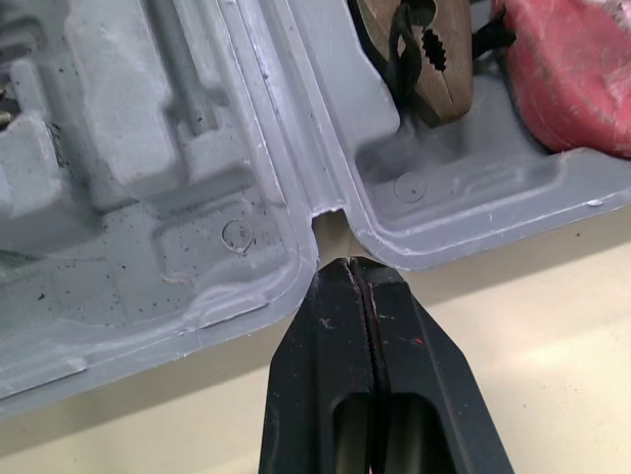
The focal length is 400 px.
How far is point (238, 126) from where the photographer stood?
10.4 cm

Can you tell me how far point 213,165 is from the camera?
0.10 metres

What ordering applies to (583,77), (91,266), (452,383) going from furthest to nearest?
(91,266) → (583,77) → (452,383)

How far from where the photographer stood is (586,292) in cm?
10.3

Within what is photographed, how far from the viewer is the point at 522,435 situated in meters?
0.10

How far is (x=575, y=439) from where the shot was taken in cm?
10.2

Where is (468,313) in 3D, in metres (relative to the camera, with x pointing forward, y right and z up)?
(0.103, 0.040, -0.020)

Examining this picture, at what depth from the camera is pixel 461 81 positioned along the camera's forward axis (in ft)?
0.32

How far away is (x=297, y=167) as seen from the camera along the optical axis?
0.09m

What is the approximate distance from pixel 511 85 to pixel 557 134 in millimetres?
18

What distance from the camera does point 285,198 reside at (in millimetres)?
91

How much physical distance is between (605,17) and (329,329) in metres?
0.10

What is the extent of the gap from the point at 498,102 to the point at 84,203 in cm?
11.5

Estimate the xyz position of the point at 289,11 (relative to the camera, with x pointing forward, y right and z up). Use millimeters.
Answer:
(97, -6, 55)

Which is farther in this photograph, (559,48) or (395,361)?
(559,48)

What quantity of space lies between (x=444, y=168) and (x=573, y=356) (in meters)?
0.06

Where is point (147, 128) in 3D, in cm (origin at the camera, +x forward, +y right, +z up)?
(10.1, -4.2, 2.7)

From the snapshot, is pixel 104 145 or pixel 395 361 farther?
pixel 104 145

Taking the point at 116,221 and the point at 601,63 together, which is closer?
the point at 601,63

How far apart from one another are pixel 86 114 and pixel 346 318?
0.08 m

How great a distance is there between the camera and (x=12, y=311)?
10.9 centimetres

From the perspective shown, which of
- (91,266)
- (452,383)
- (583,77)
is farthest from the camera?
(91,266)

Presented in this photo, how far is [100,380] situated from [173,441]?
0.110 feet
